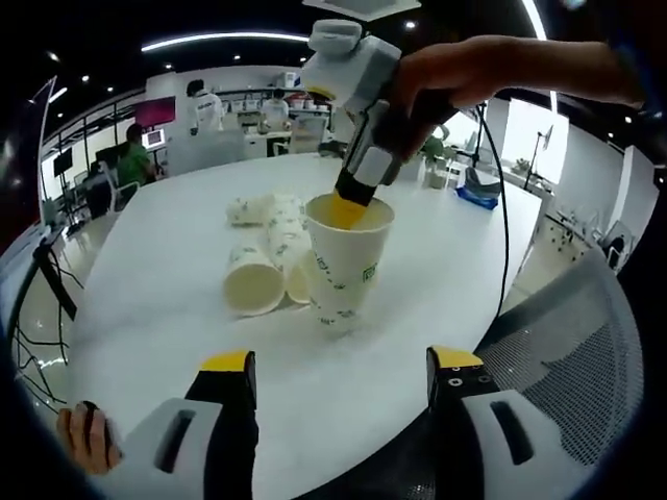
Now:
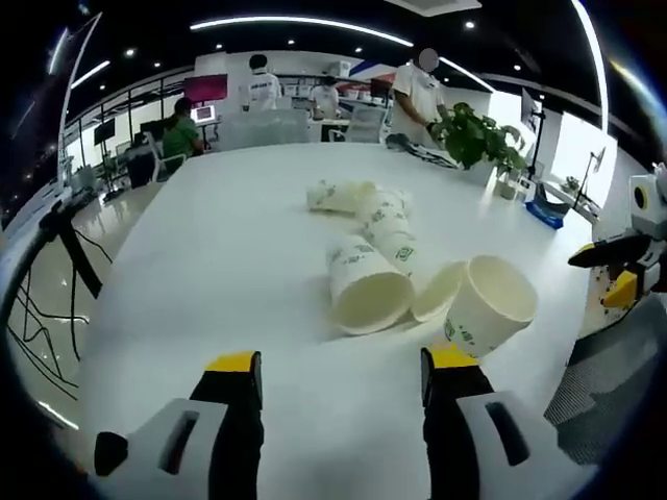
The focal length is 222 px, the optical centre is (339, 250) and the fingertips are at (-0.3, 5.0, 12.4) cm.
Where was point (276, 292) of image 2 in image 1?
[198, 292]
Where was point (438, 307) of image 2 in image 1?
[307, 289]
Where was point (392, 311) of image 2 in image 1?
[275, 297]
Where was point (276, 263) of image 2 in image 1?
[200, 270]
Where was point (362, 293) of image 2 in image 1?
[239, 283]
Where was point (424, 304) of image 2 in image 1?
[295, 288]
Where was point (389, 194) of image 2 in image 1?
[288, 202]
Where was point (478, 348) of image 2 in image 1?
[327, 312]
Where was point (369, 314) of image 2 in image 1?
[256, 299]
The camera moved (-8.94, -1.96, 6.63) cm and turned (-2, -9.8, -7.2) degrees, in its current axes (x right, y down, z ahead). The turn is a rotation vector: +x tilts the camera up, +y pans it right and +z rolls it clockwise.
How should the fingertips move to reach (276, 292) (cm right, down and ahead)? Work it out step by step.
Same point in image 1: (198, 292)
Lens distortion: too large to triangulate
Depth by eye ≈ 23.5 cm
Right of the camera ≈ -6.9 cm
Down from the camera ≈ 4.6 cm
From the fingertips = (right, down, depth) − fingertips = (-6.9, 4.6, 23.5) − (-0.3, 5.0, 12.4) = (-6.6, -0.4, 11.1) cm
Between the fingers? no
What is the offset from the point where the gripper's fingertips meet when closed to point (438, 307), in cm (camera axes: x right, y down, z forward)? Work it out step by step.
Same point in image 1: (307, 289)
Lens distortion: too large to triangulate
Depth by eye ≈ 21.9 cm
Right of the camera ≈ 10.8 cm
Down from the camera ≈ 6.3 cm
From the fingertips = (right, down, depth) − fingertips = (10.8, 6.3, 21.9) − (-0.3, 5.0, 12.4) = (11.1, 1.3, 9.5) cm
Between the fingers? no
